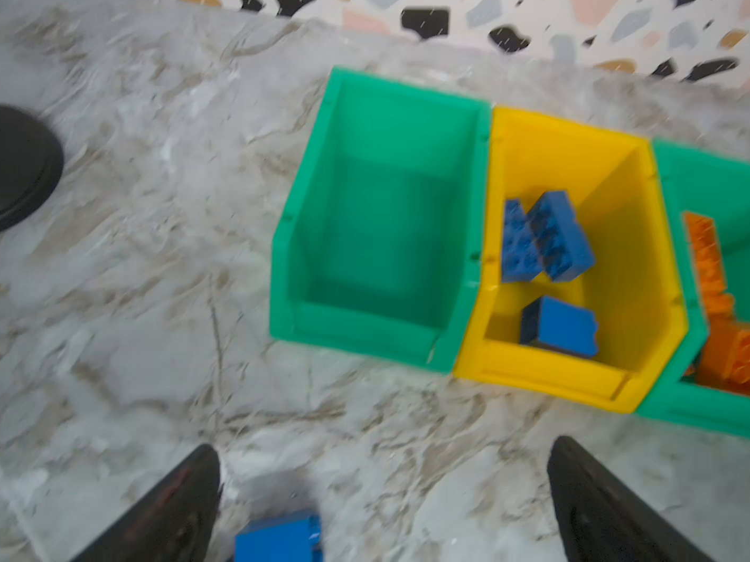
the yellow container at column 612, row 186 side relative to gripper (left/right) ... right
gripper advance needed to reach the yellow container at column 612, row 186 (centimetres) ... 21
